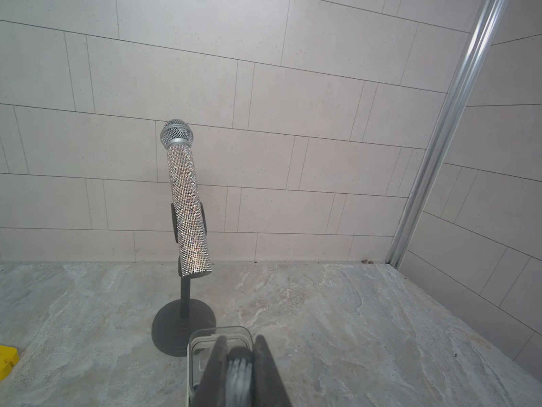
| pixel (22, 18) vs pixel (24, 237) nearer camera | pixel (22, 18) |
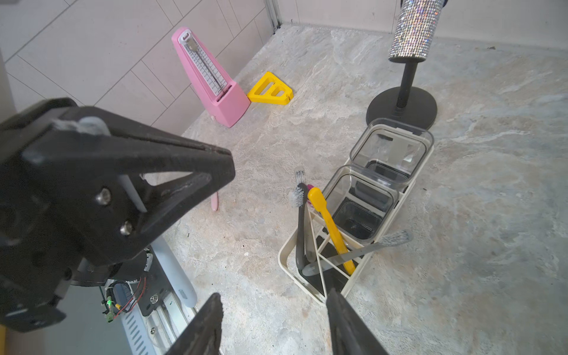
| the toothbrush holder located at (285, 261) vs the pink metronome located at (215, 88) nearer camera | the toothbrush holder |
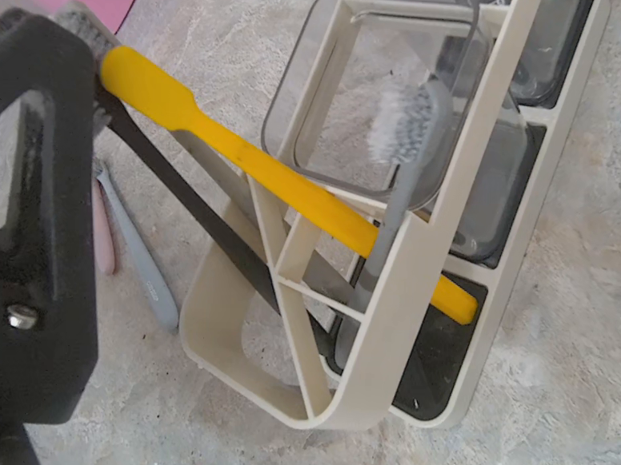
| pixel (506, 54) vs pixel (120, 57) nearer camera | pixel (120, 57) |
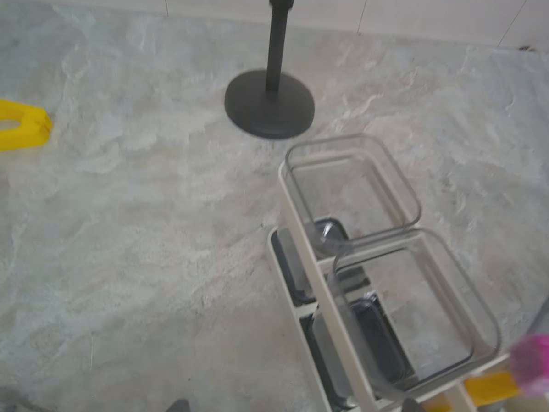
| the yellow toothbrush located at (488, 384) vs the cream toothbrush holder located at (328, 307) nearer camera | the yellow toothbrush |
